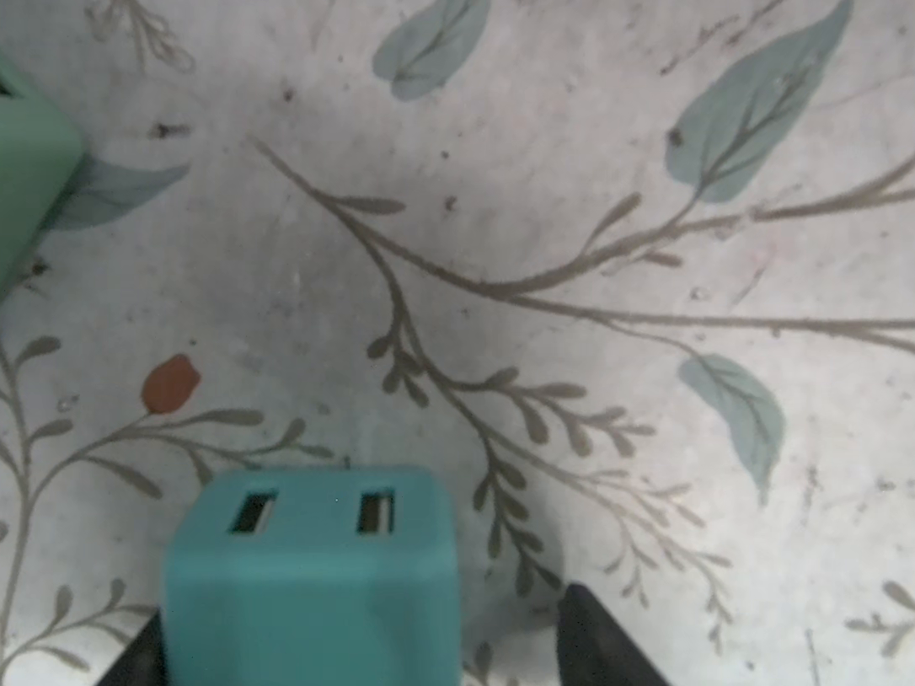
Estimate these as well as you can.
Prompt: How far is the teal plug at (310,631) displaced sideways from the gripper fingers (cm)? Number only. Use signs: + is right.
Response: -0.8

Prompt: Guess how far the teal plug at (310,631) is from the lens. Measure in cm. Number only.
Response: 7.1

